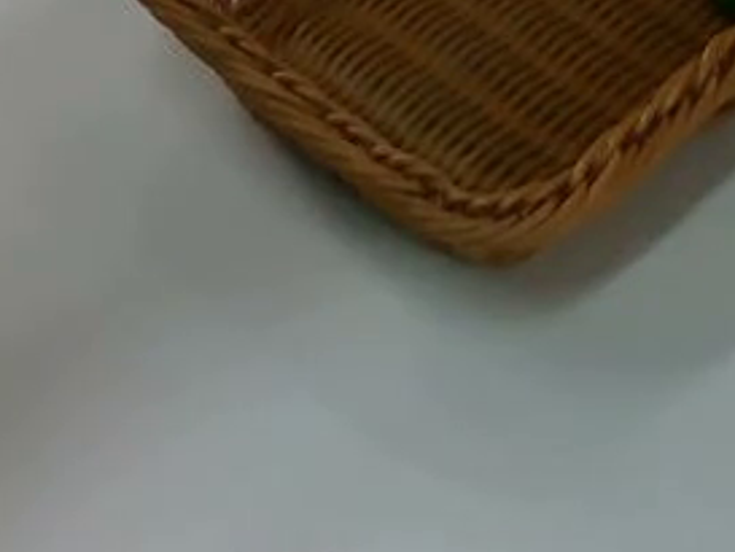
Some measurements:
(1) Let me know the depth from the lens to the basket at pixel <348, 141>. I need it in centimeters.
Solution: 47.1 cm.
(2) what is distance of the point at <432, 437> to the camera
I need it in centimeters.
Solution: About 46.8 cm from the camera.
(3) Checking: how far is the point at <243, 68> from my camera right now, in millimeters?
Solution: The depth is 482 mm.
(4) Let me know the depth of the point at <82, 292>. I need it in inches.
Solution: 20.2 in, roughly.
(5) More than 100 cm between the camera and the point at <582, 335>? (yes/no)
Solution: no
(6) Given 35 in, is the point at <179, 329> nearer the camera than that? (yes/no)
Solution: yes
